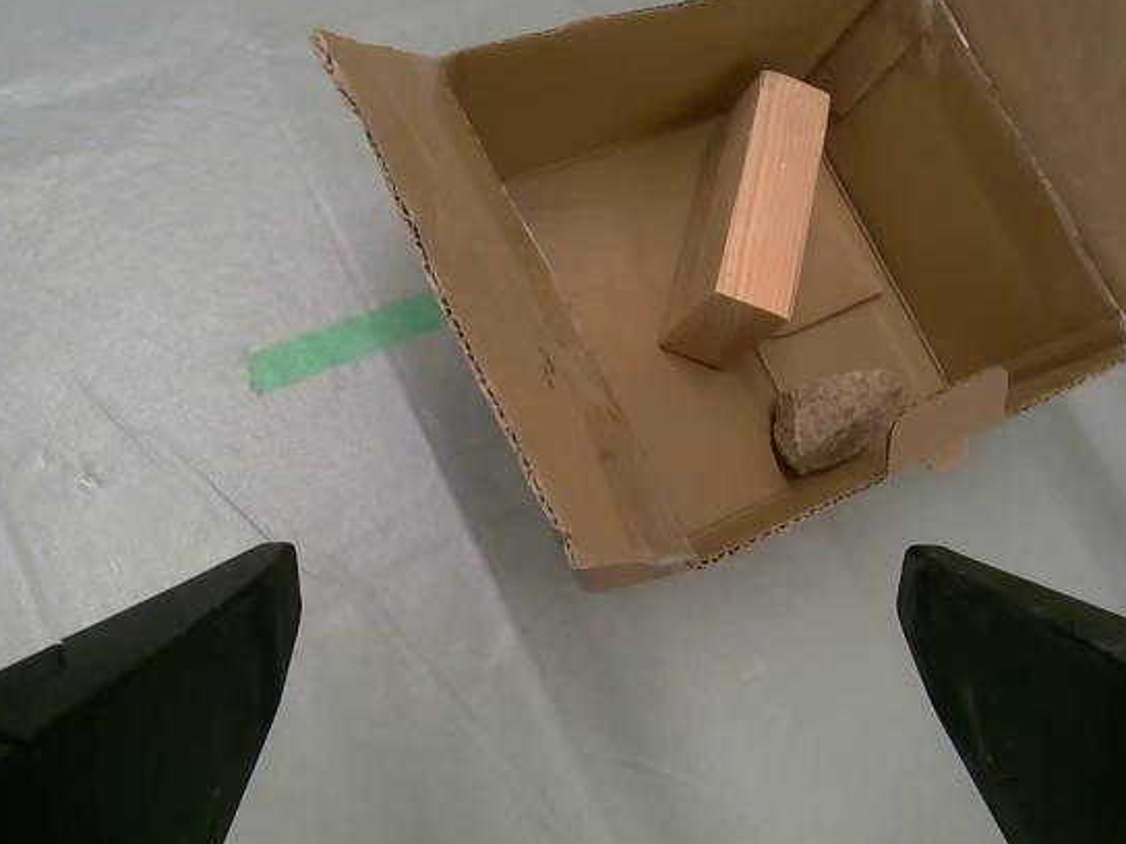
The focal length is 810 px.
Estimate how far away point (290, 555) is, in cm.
10.9
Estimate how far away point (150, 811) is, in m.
0.072
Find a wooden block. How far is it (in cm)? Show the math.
Pixel: (742, 253)
Edge pixels: (714, 366), (788, 80)
Size in pixels = sqrt((788 - 714)^2 + (366 - 80)^2) = 295 px
Actual size: about 13.8 cm
Depth = focal length * actual size / size in pixels = 810 * 13.8 / 295 = 37.9 cm
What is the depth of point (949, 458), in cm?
29.9
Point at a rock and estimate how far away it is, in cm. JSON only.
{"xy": [833, 418], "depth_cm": 38.4}
